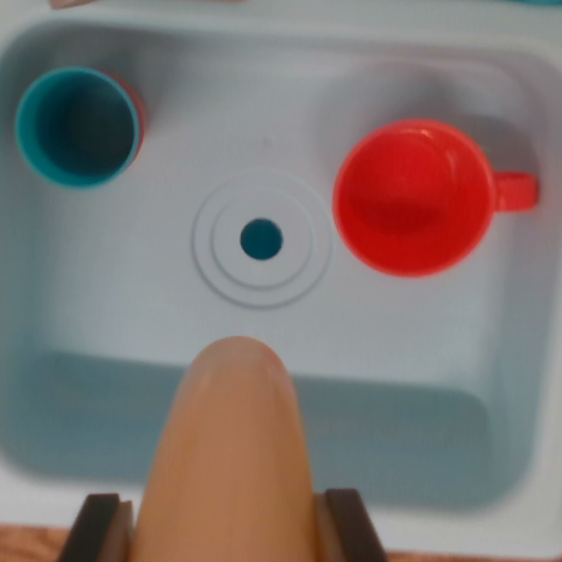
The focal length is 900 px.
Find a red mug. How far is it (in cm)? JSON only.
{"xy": [418, 191], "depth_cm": 36.8}
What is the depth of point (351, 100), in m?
0.367
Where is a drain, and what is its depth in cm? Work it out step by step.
Location: (263, 226)
Opposite edges: (194, 240), (329, 240)
Size in the image = 329 − 194 = 135 px
Physical size ≈ 5.7 cm
Depth = focal length × physical size / size in the image = 900 × 5.7 / 135 = 38.0 cm
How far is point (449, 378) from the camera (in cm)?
38.9
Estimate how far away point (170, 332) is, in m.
0.389
